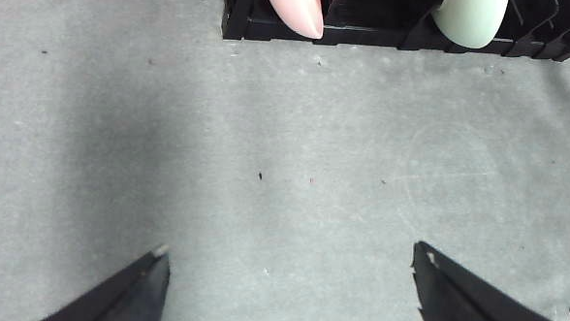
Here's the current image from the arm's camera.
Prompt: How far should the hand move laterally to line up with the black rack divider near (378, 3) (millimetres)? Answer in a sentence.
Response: The left/right displacement of the black rack divider near (378, 3) relative to the tool tip is 81 mm right.

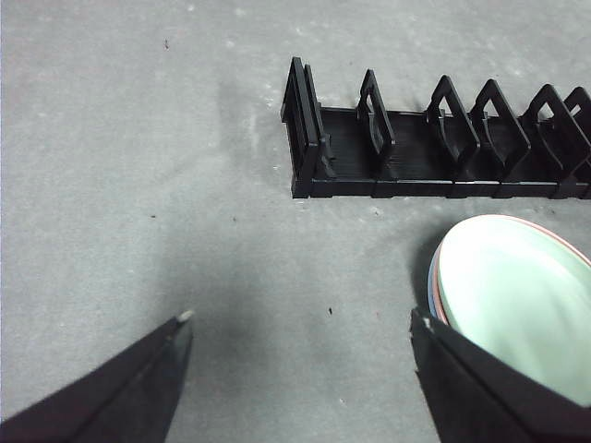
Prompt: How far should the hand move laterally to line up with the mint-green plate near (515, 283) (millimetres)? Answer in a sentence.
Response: The left/right displacement of the mint-green plate near (515, 283) relative to the tool tip is 208 mm right.

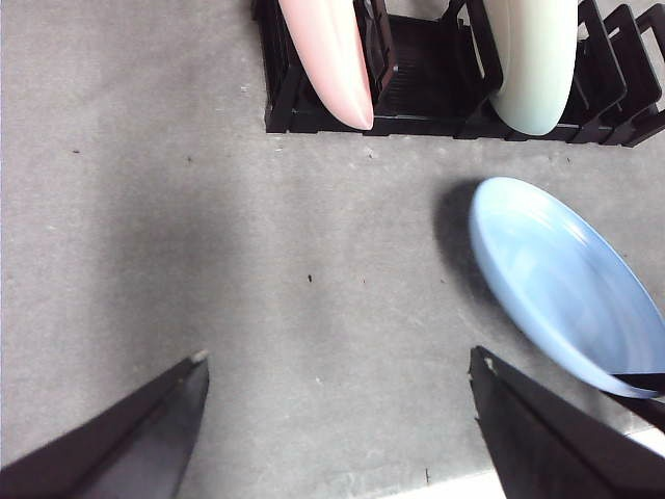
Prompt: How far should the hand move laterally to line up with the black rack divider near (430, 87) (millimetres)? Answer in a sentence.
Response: The left/right displacement of the black rack divider near (430, 87) relative to the tool tip is 79 mm right.

